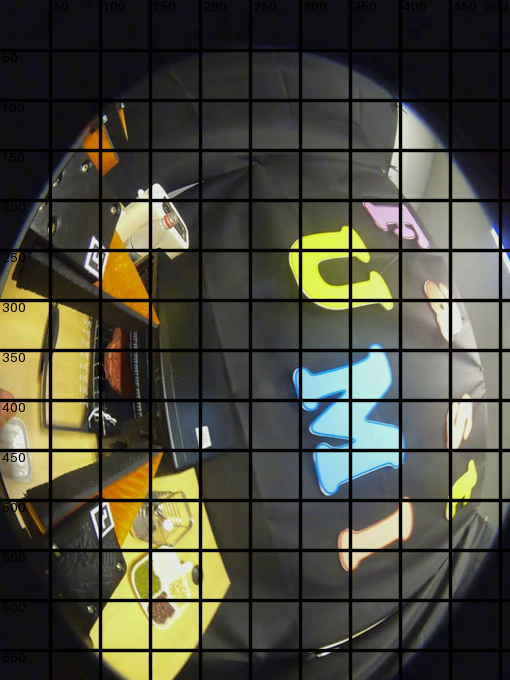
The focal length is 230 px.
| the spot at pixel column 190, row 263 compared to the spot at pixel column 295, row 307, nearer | the spot at pixel column 295, row 307 |
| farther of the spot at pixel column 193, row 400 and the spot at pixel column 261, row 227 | the spot at pixel column 261, row 227 |
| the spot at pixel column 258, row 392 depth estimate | 54.1 cm |
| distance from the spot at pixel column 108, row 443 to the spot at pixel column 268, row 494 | 41.8 cm |
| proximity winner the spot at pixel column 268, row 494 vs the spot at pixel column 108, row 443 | the spot at pixel column 108, row 443 |
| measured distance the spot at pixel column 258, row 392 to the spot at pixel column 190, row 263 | 49.9 cm |
